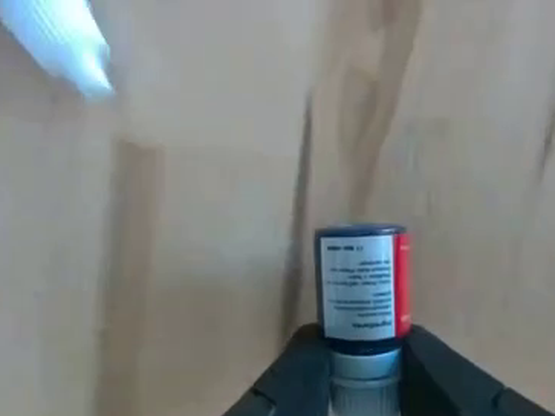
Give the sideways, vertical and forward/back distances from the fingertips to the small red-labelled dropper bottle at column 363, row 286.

Left: 0 cm, up: 2 cm and back: 1 cm.

